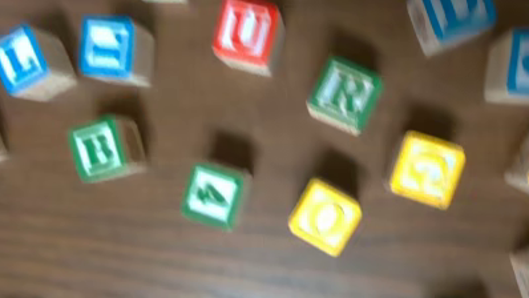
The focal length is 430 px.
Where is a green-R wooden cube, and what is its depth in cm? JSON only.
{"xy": [342, 100], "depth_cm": 22.1}
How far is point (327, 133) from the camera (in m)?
0.253
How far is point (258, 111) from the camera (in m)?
0.258
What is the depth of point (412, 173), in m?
0.219
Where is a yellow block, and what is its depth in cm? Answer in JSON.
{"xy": [431, 157], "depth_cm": 21.6}
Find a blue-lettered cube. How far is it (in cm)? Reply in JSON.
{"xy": [448, 4], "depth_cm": 20.9}
